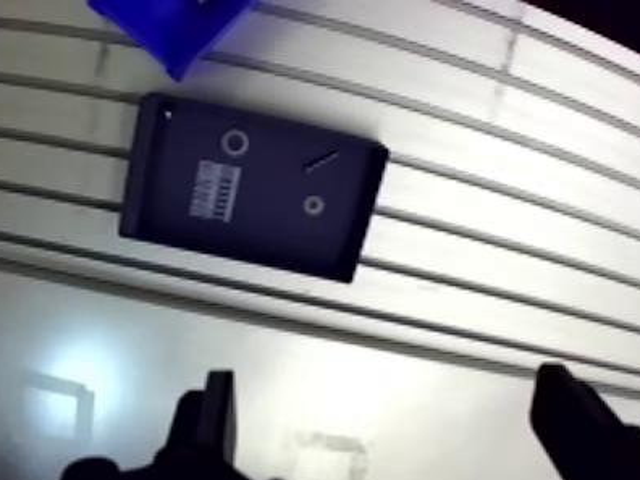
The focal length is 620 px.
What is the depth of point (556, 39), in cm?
48.6
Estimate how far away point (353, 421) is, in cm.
63.1
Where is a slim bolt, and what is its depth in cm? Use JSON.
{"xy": [320, 159], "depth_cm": 52.2}
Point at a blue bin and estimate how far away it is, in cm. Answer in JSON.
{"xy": [172, 31], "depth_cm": 47.4}
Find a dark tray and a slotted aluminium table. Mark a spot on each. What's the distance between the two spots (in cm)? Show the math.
Dark tray: at (275, 243), depth ~ 55.3 cm
Slotted aluminium table: at (535, 243), depth ~ 56.3 cm
Offset in the image plane ~ 25.2 cm
Depth offset = 56.3 - 55.3 = 1.0 cm
Distance = sqrt(offset in the image plane**2 + depth offset**2) = sqrt(25.2**2 + 1.0**2) = 25.2 cm
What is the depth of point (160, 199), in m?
0.534
